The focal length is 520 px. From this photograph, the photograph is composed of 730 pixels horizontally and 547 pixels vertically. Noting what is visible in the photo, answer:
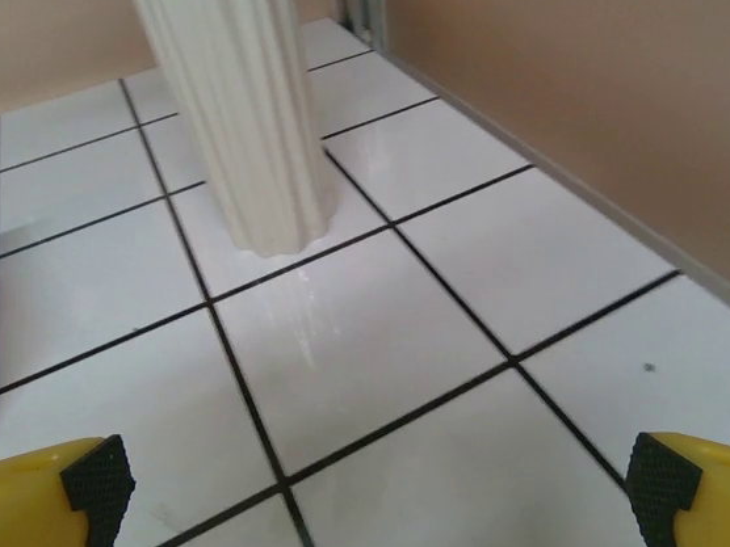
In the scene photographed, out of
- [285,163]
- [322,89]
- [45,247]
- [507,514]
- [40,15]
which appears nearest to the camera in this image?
[507,514]

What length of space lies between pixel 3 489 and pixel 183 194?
0.258 metres

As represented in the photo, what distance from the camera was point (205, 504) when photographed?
0.179 meters

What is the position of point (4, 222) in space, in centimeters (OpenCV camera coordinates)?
(-21.8, -3.1, 31.0)

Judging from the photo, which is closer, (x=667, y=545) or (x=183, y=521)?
(x=667, y=545)

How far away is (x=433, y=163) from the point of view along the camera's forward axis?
30.6cm

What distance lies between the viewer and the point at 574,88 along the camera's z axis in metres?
0.297

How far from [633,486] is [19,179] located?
15.32 inches

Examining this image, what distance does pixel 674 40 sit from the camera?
24.0cm

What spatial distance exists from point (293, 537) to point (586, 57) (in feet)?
0.912

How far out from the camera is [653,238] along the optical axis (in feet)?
0.848

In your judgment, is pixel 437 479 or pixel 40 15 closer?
pixel 437 479

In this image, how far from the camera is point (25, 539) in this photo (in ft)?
0.224

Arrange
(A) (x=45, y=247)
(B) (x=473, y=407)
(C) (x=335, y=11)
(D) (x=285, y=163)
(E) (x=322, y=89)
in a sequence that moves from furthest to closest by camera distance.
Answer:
(C) (x=335, y=11) > (E) (x=322, y=89) > (A) (x=45, y=247) > (D) (x=285, y=163) > (B) (x=473, y=407)

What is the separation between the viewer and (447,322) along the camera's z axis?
8.79 inches

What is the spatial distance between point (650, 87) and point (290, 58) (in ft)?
0.584

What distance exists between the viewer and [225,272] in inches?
10.23

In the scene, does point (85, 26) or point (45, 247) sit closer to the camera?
point (45, 247)

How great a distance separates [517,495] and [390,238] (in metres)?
0.137

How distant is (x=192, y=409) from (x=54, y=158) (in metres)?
0.250

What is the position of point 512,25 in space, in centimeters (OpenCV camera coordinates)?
(9.5, -15.9, 33.0)

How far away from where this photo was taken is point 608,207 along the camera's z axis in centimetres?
28.6

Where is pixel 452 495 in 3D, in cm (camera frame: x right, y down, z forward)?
(2.9, 7.4, 17.3)
